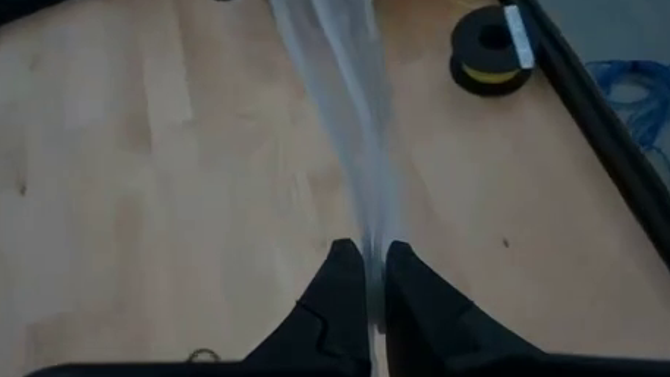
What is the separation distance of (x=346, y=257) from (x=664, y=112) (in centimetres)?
128.2

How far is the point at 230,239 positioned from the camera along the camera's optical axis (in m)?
0.381

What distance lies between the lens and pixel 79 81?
18.94 inches

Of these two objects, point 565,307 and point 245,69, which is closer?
point 565,307

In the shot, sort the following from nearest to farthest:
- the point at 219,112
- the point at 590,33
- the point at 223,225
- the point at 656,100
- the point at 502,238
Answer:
the point at 502,238, the point at 223,225, the point at 219,112, the point at 656,100, the point at 590,33

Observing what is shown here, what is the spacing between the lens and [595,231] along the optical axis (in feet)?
1.113

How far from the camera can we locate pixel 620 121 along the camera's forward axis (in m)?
0.349

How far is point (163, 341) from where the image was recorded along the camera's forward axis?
35.6 cm

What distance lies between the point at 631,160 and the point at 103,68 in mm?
483

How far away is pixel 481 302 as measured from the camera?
0.332 metres

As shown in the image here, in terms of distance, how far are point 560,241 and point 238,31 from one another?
1.141 ft

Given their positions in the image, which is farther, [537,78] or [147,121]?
[147,121]

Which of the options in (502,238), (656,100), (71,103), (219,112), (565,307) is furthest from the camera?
(656,100)

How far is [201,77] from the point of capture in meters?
0.456

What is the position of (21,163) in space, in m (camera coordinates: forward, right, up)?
(0.449, -0.306, 0.024)

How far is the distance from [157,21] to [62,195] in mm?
207

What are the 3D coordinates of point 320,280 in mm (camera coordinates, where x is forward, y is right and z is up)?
(83, -3, -16)

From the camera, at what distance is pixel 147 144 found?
433 mm

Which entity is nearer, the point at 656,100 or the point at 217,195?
the point at 217,195

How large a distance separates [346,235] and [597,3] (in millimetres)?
1237

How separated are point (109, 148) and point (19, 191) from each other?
3.71 inches

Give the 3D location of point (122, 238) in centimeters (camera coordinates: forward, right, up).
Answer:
(39.8, -18.1, -4.2)

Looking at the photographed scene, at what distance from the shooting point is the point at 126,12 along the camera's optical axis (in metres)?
0.512
